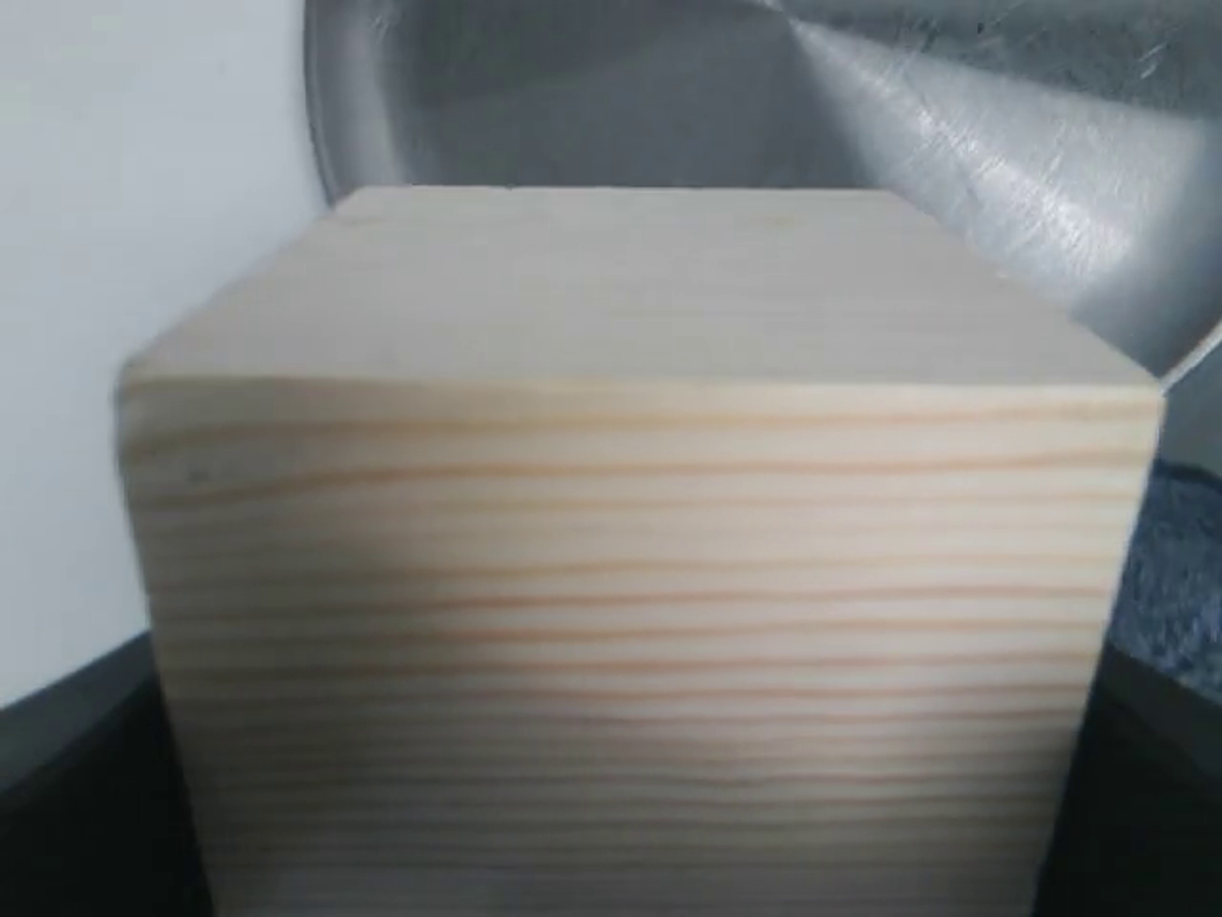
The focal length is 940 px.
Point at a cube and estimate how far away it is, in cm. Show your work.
Position in the image: (631, 575)
Edge pixels: (138, 552), (1123, 552)
Span in the image = 1123 − 138 = 985 px
True span ≈ 6.9 cm
Distance = focal length × true span / span in the image = 940 × 6.9 / 985 = 6.6 cm
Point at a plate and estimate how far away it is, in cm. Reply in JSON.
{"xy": [953, 153], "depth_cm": 23.4}
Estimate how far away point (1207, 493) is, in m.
0.20
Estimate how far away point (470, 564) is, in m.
0.07
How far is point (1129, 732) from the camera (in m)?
0.07
